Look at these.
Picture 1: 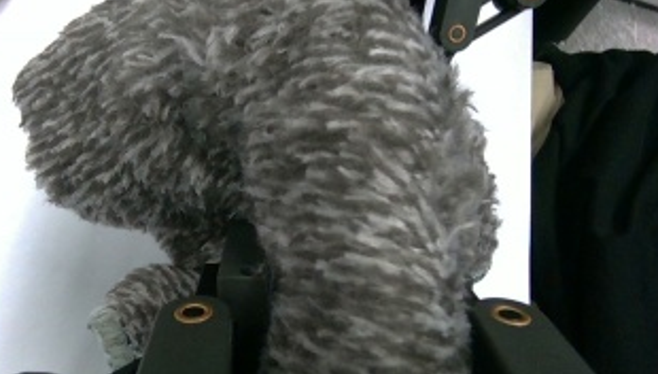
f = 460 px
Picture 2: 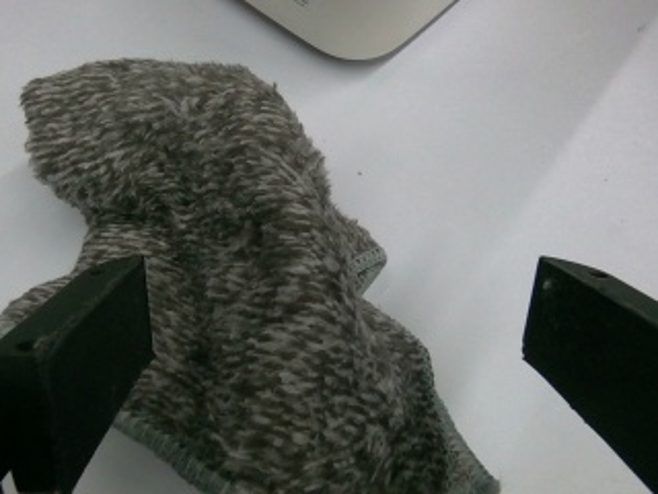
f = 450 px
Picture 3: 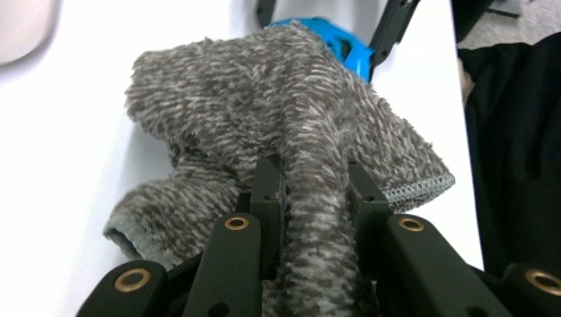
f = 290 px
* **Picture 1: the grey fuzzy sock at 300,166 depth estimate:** 2.8 in
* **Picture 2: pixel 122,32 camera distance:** 8.6 in
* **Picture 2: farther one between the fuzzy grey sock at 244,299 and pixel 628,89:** pixel 628,89
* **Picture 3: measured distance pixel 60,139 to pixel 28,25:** 2.7 in
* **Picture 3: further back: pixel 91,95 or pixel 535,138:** pixel 535,138
